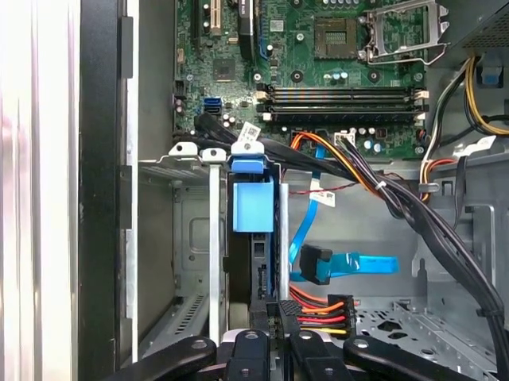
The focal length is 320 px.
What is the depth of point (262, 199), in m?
0.167
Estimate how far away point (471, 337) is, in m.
0.245
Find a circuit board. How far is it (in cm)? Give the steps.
Pixel: (310, 40)
Edges: (175, 76), (424, 79)
Apparent size = √((424 − 175)² + (79 − 76)²) = 249 px
Actual size ≈ 24.4 cm
Depth = focal length × actual size / apparent size = 320 × 24.4 / 249 = 31.4 cm
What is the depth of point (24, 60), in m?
0.334
